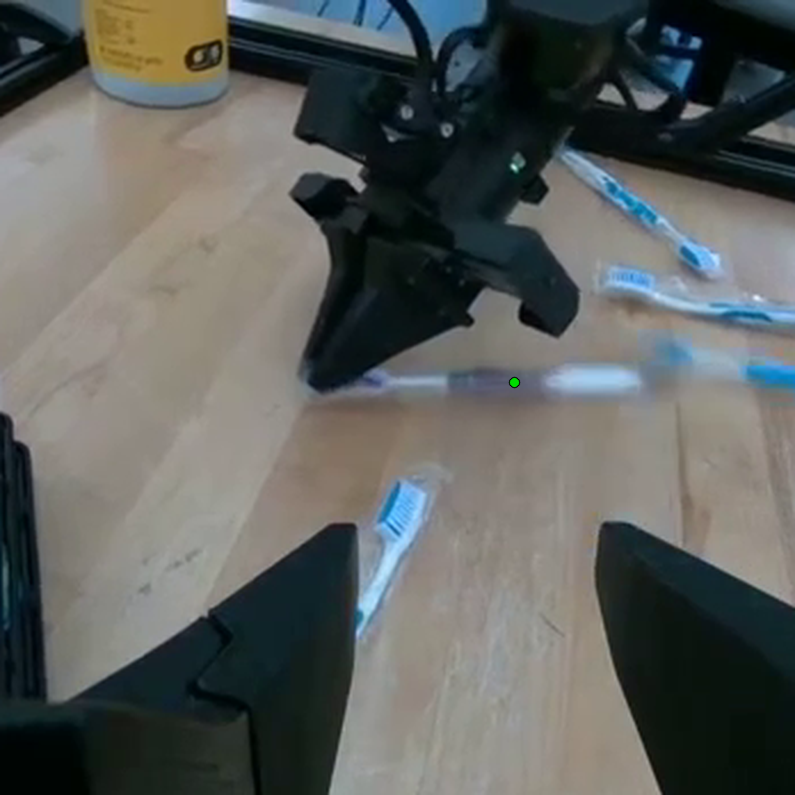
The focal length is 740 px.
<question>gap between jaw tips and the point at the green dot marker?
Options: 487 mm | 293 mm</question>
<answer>293 mm</answer>
